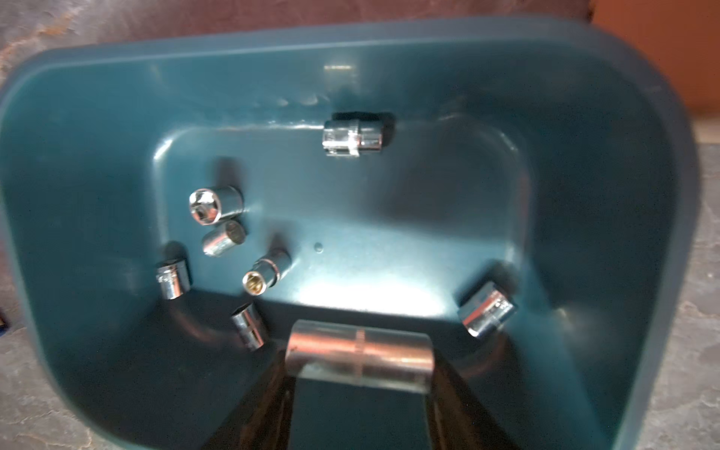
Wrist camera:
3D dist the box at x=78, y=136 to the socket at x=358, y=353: 6 inches
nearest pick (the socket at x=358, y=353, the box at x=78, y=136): the socket
